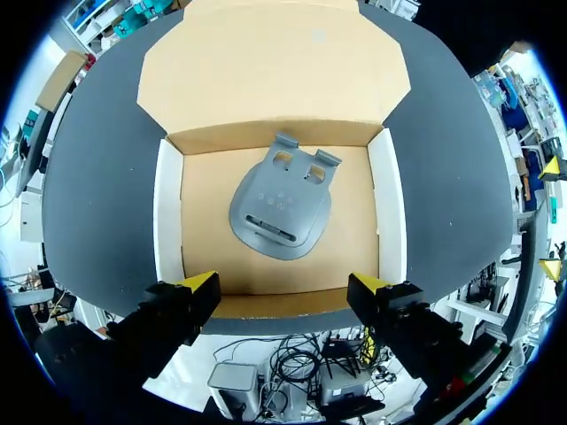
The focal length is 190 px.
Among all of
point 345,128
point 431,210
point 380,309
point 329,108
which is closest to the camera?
point 380,309

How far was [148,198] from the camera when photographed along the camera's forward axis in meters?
0.161

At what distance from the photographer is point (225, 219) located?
160 mm

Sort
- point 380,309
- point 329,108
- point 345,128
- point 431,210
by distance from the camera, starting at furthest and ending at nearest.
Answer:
point 431,210 → point 345,128 → point 329,108 → point 380,309

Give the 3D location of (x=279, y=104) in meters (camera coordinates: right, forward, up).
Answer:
(-0.004, 0.119, 0.073)

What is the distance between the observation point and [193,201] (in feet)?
0.529

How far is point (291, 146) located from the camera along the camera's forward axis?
14.8 cm

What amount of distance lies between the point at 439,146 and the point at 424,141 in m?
0.032

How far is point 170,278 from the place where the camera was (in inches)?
5.05

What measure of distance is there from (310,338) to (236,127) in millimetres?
949

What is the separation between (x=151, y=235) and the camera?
0.515 ft

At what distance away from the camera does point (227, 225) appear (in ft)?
0.524

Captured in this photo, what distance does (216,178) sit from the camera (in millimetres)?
164

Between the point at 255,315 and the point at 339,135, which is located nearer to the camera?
the point at 255,315

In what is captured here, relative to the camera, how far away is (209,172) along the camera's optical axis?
164 mm

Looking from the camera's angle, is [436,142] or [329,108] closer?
[329,108]

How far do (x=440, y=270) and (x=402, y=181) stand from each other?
0.406 feet

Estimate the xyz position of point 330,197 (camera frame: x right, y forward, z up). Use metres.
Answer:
(0.039, 0.161, 0.010)

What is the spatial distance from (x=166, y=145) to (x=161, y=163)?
0.056 feet

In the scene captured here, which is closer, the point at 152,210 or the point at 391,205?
the point at 391,205

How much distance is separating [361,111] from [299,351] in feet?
3.261

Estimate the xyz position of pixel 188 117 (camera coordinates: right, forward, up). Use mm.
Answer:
(-74, 117, 70)

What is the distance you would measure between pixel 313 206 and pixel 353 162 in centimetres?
6.7
